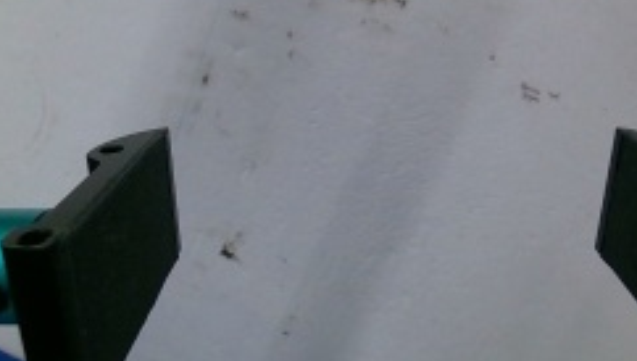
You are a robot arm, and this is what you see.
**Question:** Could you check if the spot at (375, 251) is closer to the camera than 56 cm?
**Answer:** Yes

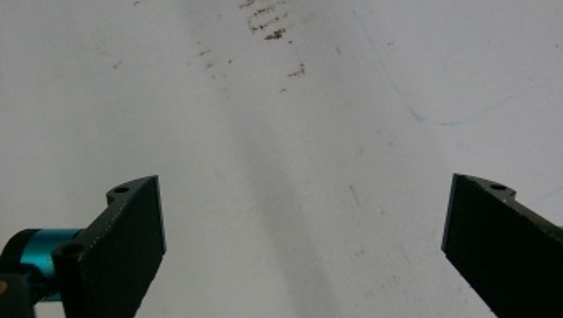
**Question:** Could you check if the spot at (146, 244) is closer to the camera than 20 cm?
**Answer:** Yes

